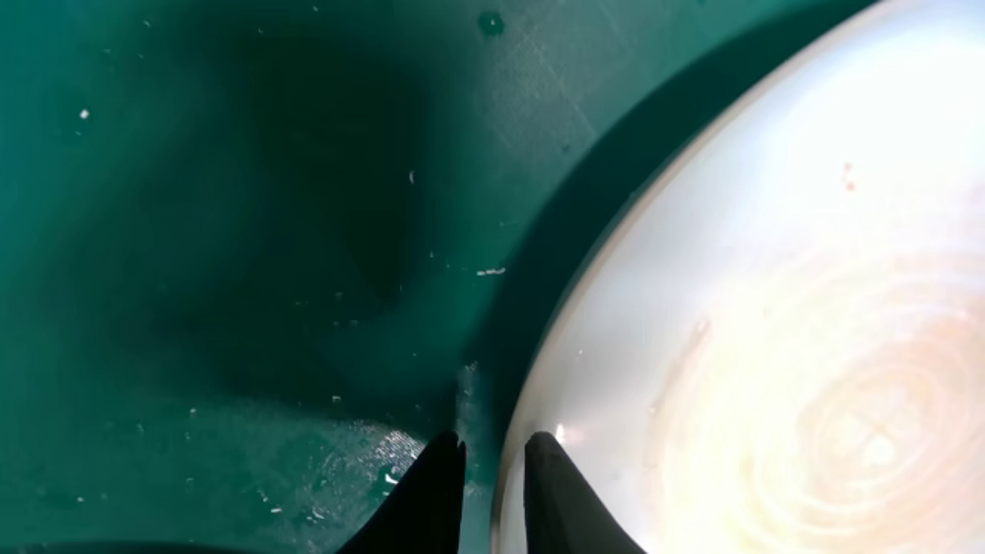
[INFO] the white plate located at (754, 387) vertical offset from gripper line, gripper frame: 0.006 m up
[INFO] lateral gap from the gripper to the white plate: 0.055 m to the right
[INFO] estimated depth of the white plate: 0.104 m
